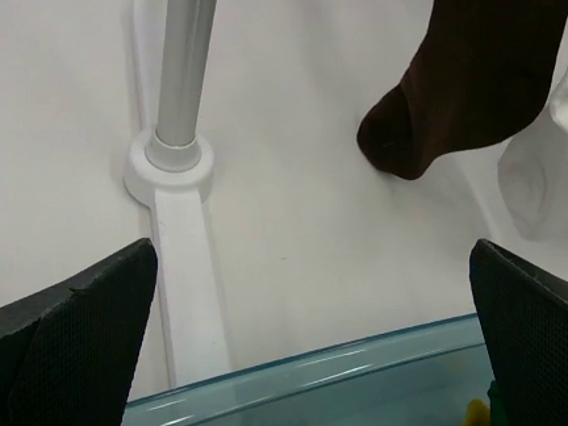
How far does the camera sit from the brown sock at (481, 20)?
272 millimetres
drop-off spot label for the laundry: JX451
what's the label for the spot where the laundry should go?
the laundry should go to the spot labelled JX451.
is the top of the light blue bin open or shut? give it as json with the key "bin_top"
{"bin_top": "open"}
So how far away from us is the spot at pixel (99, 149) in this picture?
371 millimetres
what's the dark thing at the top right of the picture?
it's a brown sock.
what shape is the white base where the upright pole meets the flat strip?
round, like a disc
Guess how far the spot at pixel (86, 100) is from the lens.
395 millimetres
